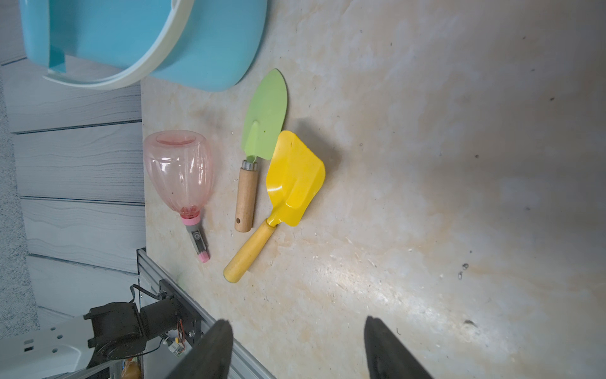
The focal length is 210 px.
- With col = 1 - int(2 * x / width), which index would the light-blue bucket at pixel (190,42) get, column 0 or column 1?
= column 1
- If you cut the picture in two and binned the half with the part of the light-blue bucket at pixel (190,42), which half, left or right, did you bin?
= left
